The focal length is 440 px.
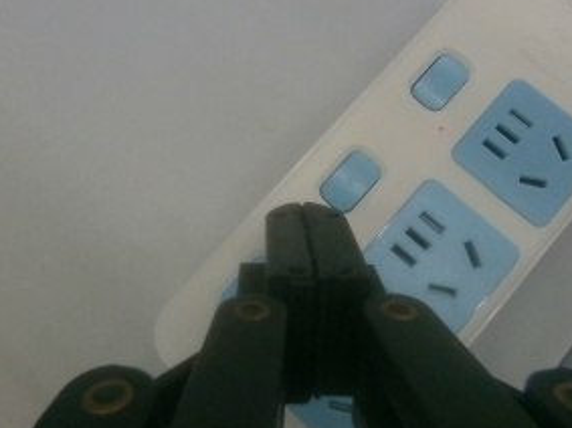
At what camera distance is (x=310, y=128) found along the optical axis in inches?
6.51

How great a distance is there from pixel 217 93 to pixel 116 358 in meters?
0.103

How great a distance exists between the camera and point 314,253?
86 millimetres

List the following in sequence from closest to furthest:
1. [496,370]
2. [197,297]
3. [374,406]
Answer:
[374,406], [197,297], [496,370]

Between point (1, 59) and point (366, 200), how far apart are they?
152mm

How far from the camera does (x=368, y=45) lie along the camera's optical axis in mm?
171

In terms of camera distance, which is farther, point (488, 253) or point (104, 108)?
point (104, 108)

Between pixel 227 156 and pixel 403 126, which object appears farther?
pixel 227 156

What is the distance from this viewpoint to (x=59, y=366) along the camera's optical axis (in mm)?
149

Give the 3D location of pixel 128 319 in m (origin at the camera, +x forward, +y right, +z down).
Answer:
(0.152, -0.056, 0.037)

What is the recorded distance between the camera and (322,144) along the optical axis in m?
0.134

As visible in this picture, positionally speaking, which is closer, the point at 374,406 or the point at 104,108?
the point at 374,406

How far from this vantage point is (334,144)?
0.441 feet

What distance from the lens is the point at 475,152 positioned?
0.439 feet

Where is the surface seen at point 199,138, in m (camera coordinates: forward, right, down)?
(0.164, -0.033, -0.029)

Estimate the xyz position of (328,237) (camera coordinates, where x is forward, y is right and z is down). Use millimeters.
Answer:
(91, 9, 5)

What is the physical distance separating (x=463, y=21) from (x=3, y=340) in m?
0.189

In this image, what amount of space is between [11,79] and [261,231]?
0.121 metres

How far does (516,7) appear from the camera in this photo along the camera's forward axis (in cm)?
14.3

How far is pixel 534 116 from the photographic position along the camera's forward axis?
0.136 metres

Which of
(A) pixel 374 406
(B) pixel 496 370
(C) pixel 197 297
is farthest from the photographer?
(B) pixel 496 370

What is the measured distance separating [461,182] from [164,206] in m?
0.100

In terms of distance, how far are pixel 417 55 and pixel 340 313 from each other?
96 millimetres
